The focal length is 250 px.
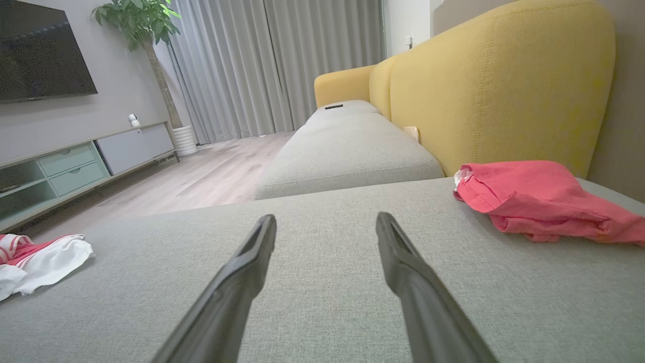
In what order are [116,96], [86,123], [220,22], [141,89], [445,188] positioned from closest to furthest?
1. [445,188]
2. [86,123]
3. [116,96]
4. [141,89]
5. [220,22]

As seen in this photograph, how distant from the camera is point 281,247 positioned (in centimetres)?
31.9

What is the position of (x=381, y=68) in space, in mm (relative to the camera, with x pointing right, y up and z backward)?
(430, 971, -1796)

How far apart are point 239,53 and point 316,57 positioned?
1.092m

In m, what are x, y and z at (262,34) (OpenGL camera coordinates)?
(-0.818, 2.291, -3.338)

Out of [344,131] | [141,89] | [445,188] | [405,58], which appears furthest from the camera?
[141,89]

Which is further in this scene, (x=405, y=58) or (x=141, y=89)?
(x=141, y=89)

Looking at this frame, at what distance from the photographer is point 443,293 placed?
0.067 meters

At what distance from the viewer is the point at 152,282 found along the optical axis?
0.302 m

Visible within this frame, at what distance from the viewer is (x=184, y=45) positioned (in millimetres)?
3448

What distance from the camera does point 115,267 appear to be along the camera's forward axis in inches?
13.76

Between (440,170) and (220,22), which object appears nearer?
(440,170)

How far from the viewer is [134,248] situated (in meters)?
0.390

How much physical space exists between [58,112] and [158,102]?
4.318ft

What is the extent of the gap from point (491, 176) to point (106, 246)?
614 millimetres

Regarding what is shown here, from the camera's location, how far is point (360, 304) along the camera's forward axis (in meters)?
0.226

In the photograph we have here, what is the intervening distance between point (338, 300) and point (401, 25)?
2801 millimetres

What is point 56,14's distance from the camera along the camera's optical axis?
1959 millimetres

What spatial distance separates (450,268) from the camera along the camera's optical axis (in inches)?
9.69

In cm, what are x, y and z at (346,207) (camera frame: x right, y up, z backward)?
(3.8, -0.9, -39.5)

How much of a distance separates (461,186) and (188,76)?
4345 mm

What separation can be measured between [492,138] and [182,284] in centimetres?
66.2

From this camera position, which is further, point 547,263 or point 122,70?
point 122,70
